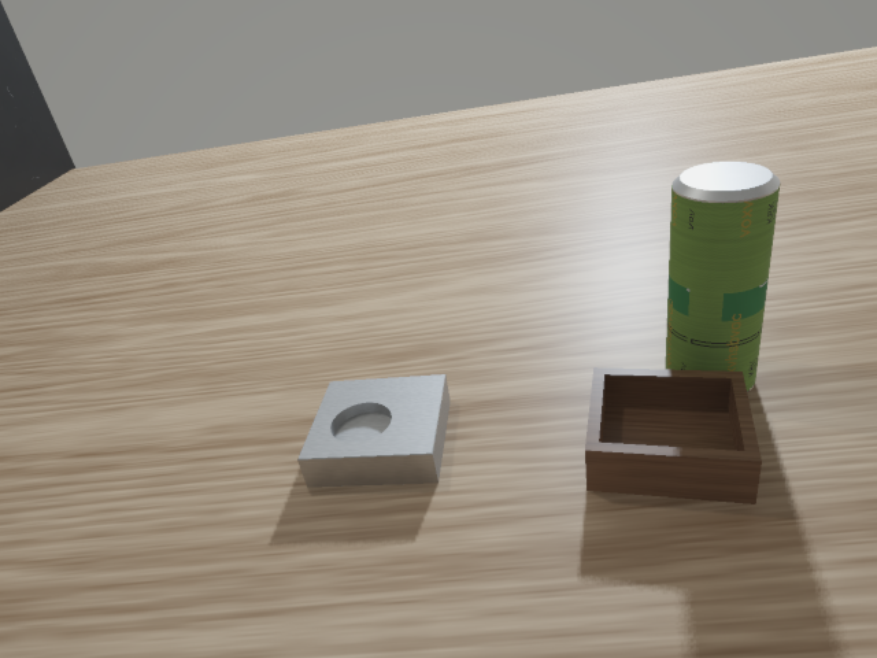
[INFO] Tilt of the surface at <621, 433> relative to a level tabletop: 0°
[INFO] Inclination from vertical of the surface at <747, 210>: 0°
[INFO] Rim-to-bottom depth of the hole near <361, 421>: 0.8 cm
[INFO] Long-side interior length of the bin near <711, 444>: 6.9 cm
